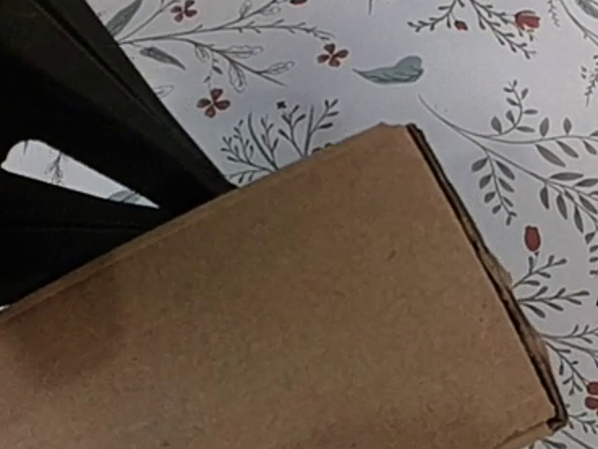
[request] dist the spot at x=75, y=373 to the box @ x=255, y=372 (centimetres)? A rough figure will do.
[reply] 3
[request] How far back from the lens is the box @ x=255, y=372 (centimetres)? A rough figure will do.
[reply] 9
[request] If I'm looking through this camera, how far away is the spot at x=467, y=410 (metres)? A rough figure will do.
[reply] 0.08
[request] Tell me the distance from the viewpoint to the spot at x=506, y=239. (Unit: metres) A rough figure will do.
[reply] 0.19
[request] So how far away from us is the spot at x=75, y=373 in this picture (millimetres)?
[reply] 94
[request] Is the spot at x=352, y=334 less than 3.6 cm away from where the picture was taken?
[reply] nope
